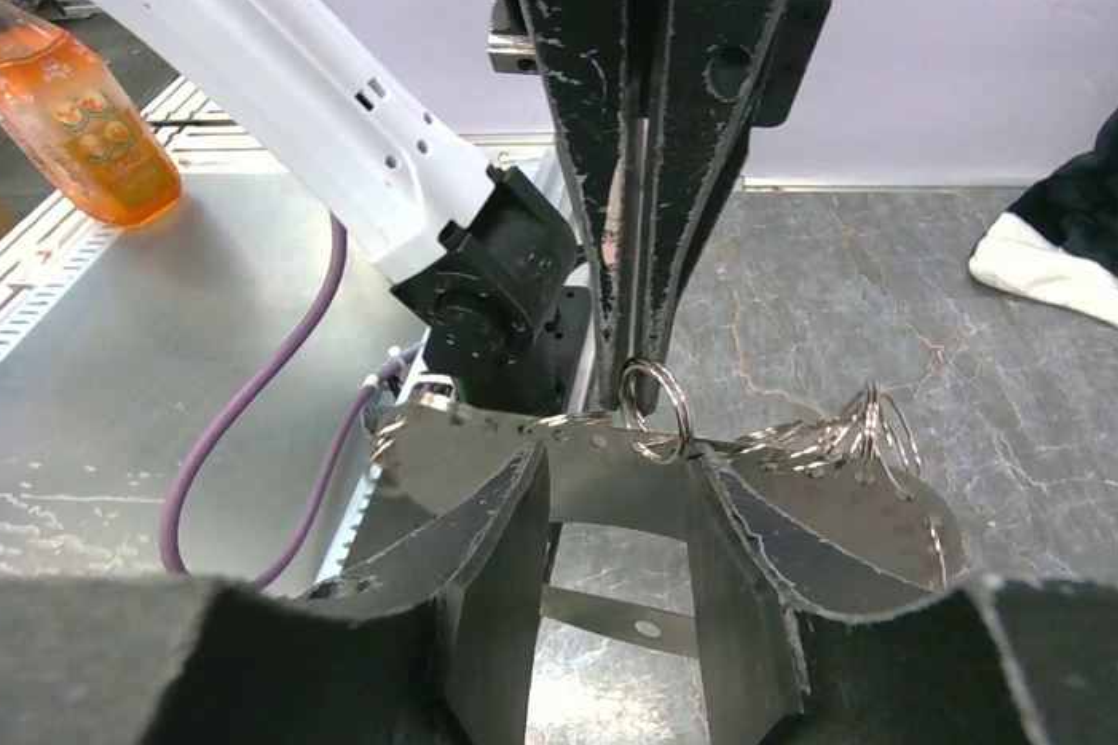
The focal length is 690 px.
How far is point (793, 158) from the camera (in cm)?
62.7
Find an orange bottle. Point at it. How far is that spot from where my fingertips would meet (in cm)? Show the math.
Where the fingertips would meet: at (614, 456), depth ≈ 15.0 cm
Orange bottle: at (45, 85), depth ≈ 52.3 cm
Ahead = object depth − fingertip depth = 52.3 − 15.0 = 37.3 cm
Right of the fingertips ≈ -43.9 cm
Down from the fingertips ≈ -24.1 cm
Total distance = √(ahead² + right² + down²) = √(37.3² + (-43.9)² + (-24.1)²) = 62.4 cm
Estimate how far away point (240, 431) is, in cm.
45.5
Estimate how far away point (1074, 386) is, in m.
0.409
